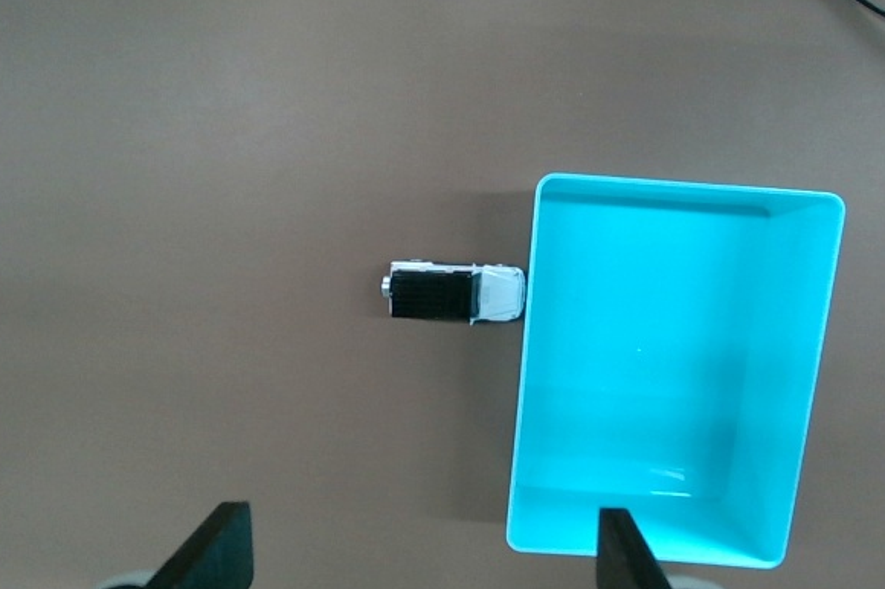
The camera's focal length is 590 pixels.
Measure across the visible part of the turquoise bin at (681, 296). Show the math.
Physical size ≈ 25.2 cm
Edges: (523, 358), (814, 384)
Size in pixels = √((814 - 523)² + (384 - 358)²) = 292 px
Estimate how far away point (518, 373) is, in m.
0.584
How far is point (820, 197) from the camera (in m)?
0.461
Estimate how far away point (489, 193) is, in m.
0.555
